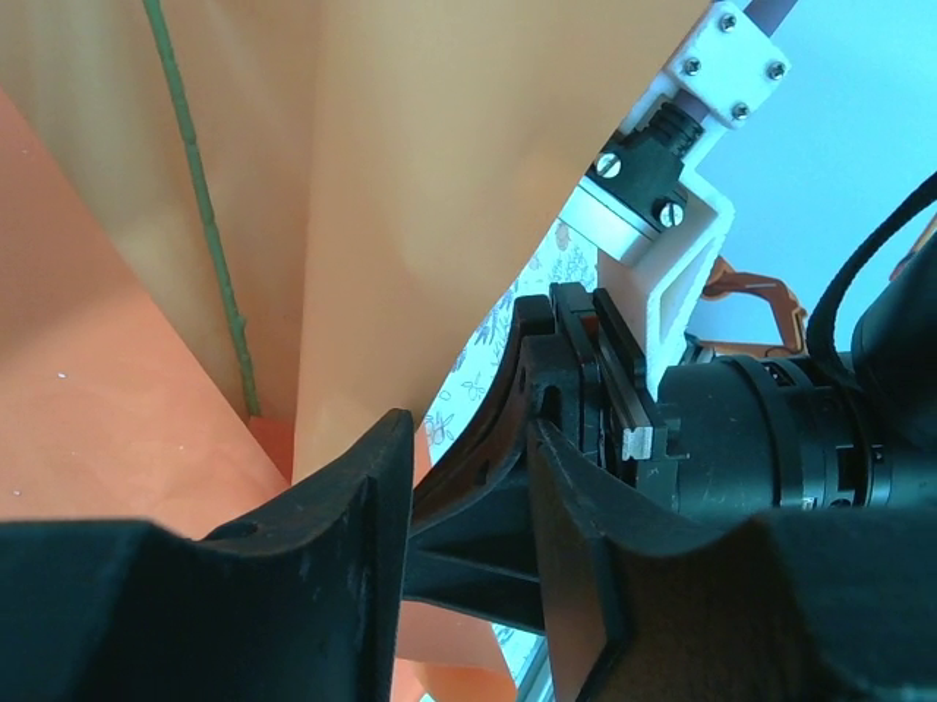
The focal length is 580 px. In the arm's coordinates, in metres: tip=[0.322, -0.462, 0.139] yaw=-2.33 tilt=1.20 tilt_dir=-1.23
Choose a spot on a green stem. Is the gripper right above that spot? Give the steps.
Green stem: pixel (215, 262)
Going straight down, the gripper lands at: (237, 420)
Gap right in the image: about -0.015 m
Gap up in the image: about 0.061 m
Image right, in the arm's axes = (cos(yaw), sin(yaw)) = (cos(-2.33), sin(-2.33)) = (-0.688, -0.725)
Image up, in the arm's axes = (-sin(yaw), cos(yaw)) = (0.725, -0.688)
Move = gap right * image right + gap up * image up = -0.015 * (-0.688, -0.725) + 0.061 * (0.725, -0.688) = (0.055, -0.031) m
New position = tip + move = (0.322, -0.462) + (0.055, -0.031) = (0.377, -0.493) m
Distance to move = sqrt(0.055^2 + (-0.031)^2) = 0.063 m
Lined up (within 0.02 m)? 0.063 >= 0.02, so no
